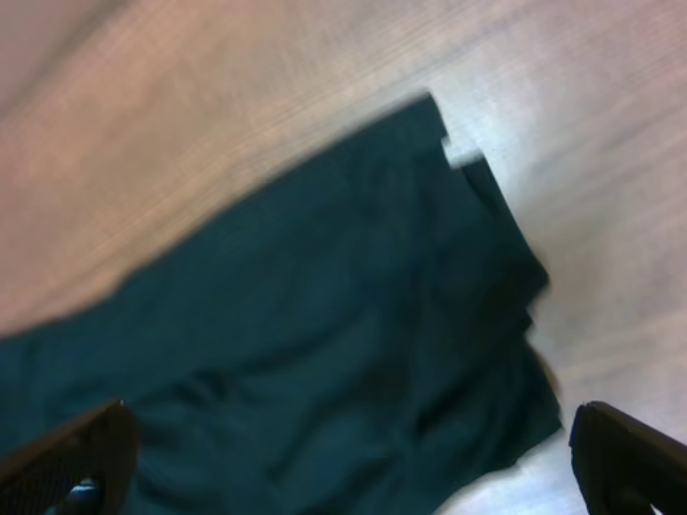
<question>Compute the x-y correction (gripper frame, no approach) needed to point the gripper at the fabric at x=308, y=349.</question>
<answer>left: 34 mm; down: 131 mm</answer>
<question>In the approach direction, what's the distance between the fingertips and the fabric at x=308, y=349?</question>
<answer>206 mm</answer>
